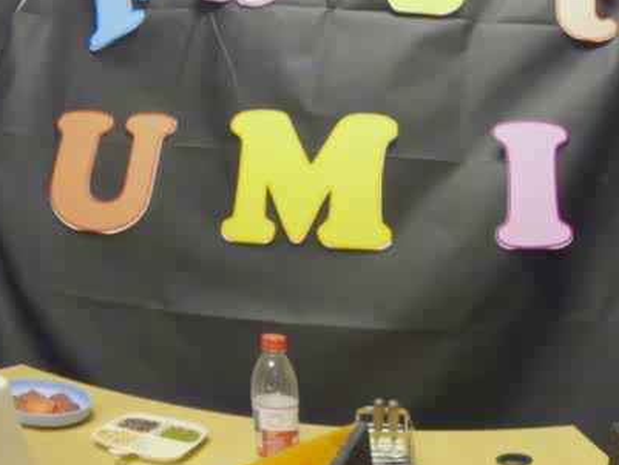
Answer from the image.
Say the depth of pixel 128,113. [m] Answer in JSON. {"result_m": 1.126}
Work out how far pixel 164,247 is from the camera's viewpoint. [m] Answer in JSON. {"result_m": 1.071}
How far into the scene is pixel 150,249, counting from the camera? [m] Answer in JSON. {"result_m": 1.074}
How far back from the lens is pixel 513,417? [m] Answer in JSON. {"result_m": 0.947}
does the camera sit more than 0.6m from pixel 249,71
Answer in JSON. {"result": true}
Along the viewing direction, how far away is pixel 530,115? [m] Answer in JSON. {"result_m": 0.982}
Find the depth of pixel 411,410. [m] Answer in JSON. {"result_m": 0.970}
